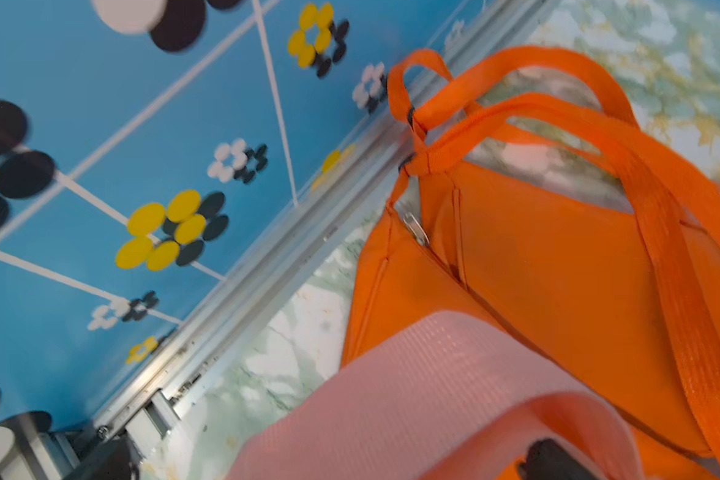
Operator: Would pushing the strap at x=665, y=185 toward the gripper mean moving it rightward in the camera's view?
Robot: No
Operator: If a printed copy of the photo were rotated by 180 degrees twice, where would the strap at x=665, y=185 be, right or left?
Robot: Right
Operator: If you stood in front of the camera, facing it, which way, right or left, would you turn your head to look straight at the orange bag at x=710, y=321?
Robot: Left
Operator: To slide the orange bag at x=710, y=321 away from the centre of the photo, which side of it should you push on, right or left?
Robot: Left
